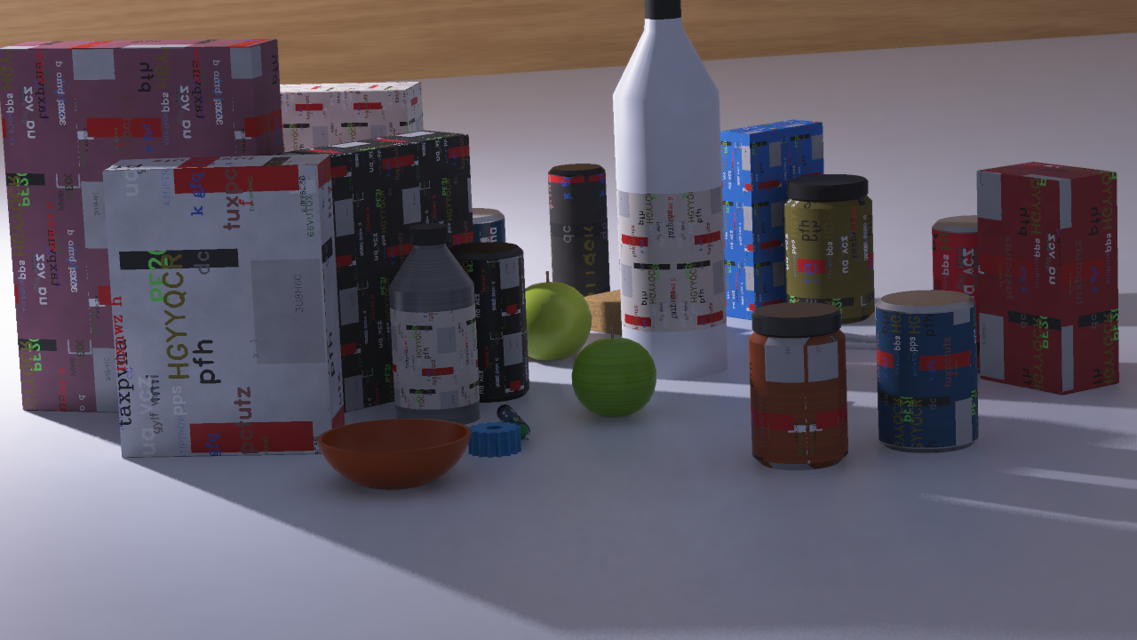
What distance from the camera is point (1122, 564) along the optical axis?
2.10 meters

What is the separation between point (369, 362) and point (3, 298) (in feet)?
2.33

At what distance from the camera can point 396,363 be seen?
259.4 cm

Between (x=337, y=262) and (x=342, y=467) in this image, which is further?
(x=337, y=262)

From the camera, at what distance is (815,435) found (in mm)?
2385

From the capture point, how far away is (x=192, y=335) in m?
2.50

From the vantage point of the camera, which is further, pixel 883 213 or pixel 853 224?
pixel 883 213

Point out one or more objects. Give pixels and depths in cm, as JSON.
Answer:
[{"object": "box", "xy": [224, 304], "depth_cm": 249.6}, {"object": "jar", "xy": [830, 244], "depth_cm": 292.1}]

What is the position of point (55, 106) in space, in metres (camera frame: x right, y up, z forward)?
(-0.413, 0.172, 2.657)

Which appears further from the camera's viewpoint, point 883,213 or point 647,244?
point 883,213

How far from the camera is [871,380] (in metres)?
2.70

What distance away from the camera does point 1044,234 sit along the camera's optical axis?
259.9cm

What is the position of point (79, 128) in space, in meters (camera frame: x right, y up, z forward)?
(-0.393, 0.154, 2.654)

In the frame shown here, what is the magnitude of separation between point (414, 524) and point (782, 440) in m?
0.29

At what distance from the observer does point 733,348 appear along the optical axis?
2.85 metres

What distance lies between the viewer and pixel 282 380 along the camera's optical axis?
98.53 inches

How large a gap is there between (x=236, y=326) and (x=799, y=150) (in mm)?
690

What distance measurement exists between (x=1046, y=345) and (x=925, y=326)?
237mm
